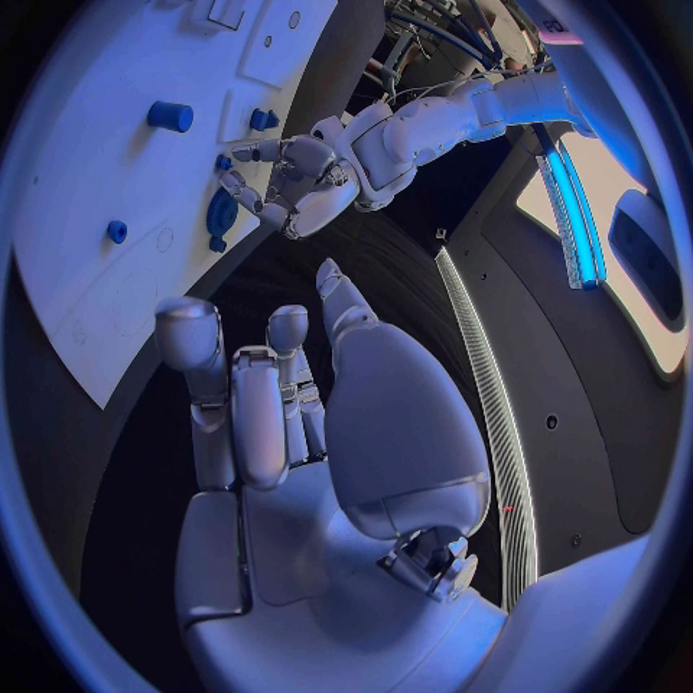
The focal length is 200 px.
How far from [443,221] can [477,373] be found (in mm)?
1852

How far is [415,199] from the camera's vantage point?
88.40 inches

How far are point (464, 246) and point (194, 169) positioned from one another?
282.7cm

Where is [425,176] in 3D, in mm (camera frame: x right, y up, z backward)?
(1091, 1769, -2022)

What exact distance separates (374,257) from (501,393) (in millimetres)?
1387

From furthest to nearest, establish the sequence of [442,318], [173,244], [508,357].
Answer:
1. [442,318]
2. [508,357]
3. [173,244]

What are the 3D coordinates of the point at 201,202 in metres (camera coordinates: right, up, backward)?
(-0.168, 0.139, -0.175)

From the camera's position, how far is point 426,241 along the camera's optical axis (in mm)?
2590

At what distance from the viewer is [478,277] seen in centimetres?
180.0

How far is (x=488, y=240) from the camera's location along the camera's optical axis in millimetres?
1731

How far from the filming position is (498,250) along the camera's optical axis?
61.90 inches

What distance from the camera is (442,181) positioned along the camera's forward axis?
200.9cm

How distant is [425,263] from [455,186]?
1.02 m

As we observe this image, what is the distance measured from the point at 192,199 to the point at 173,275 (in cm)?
7.8

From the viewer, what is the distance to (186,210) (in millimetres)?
157

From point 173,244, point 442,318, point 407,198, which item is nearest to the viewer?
point 173,244

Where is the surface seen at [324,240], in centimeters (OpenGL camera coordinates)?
(-11.3, 57.5, -123.4)

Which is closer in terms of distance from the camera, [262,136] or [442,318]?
[262,136]

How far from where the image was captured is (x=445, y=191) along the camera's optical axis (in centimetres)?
208.5

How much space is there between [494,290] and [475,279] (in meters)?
0.33

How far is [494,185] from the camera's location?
1.72 m

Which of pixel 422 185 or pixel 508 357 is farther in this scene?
pixel 422 185

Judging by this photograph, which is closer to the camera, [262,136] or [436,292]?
[262,136]
